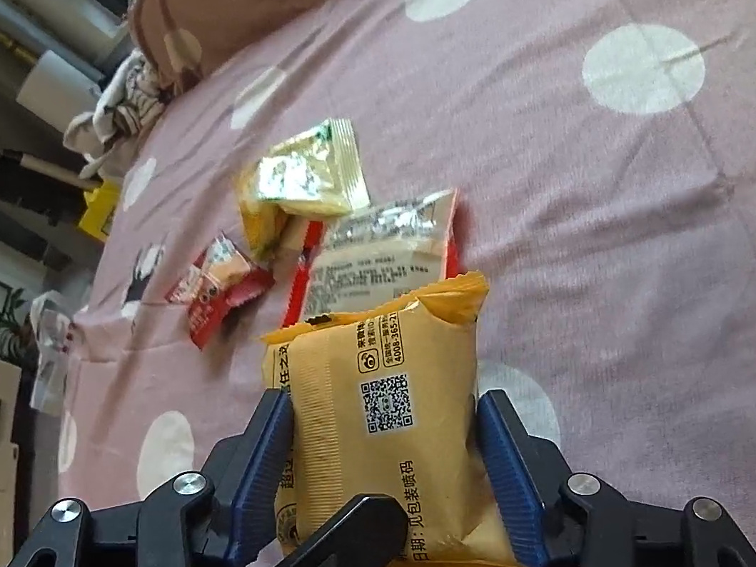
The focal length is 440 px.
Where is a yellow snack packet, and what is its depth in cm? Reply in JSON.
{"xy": [309, 176], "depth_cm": 24.5}
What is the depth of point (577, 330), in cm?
14.6
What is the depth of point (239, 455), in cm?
8.8
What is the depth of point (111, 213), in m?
0.813
